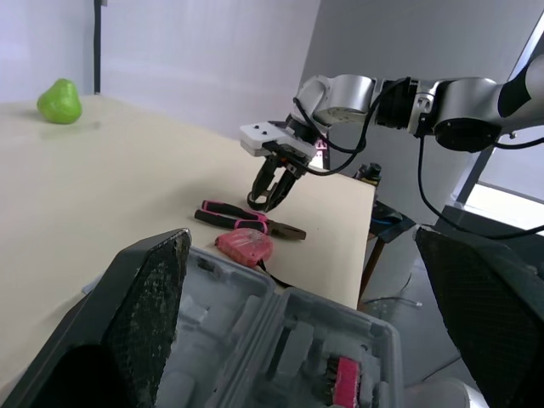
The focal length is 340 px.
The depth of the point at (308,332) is 29 centimetres.
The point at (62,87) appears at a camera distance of 62 centimetres.
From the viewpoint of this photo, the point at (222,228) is 44 centimetres away.
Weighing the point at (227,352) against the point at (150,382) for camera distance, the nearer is the point at (150,382).
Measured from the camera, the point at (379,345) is 30 centimetres away.
